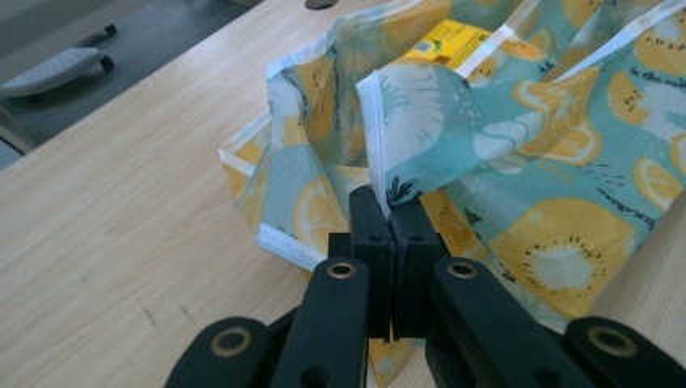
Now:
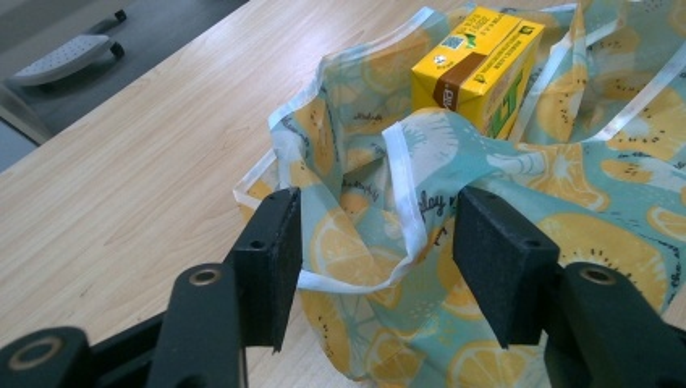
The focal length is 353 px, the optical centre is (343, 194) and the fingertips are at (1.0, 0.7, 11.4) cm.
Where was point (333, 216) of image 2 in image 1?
[324, 183]
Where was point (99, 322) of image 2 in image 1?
[100, 303]
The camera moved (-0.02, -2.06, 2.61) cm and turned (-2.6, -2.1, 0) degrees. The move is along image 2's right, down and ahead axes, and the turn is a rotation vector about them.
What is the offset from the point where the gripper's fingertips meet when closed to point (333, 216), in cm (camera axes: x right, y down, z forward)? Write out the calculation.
Match in image 1: (324, 183)
Lens distortion: small
Without the rotation = (324, 183) rotated by (2.6, 2.1, 0) degrees = (337, 167)
Disparity in y = 167 - 216 = -49 px
Pixels from centre = 167 - 194 = -27 px
Depth = (focal length * move down - pixels from centre * move ahead) / disparity = (353 * (-2.06) - (-27) * 2.61) / (-49) = (-727.18 - (-70.47)) / (-49) = -656.71 / (-49) = 13.4 cm
Right of the camera = (x - centre x) * depth / focal length = (333 - 343) * 13.4 / 353 = -0.4 cm
Down from the camera = (y - centre y) * depth / focal length = (216 - 194) * 13.4 / 353 = 0.8 cm
From the fingertips = (right, down, depth) - fingertips = (-0.4, 0.8, 13.4) - (1.0, 0.7, 11.4) = (-1.4, 0.1, 2.0) cm
Is that point where the fingertips would close? no
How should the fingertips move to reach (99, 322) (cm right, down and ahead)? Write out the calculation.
Match in image 1: (100, 303)
Lens distortion: small
Without the rotation = (100, 303) rotated by (2.6, 2.1, 0) degrees = (121, 283)
Disparity in y = 283 - 322 = -39 px
Pixels from centre = 283 - 194 = 89 px
Depth = (focal length * move down - pixels from centre * move ahead) / disparity = (353 * (-2.06) - 89 * 2.61) / (-39) = (-727.18 - 232.29) / (-39) = -959.47 / (-39) = 24.6 cm
Right of the camera ≈ -17.2 cm
Down from the camera ≈ 9.1 cm
From the fingertips = (right, down, depth) - fingertips = (-17.2, 9.1, 24.6) - (1.0, 0.7, 11.4) = (-18.2, 8.4, 13.2) cm
Is that point where the fingertips would close? no
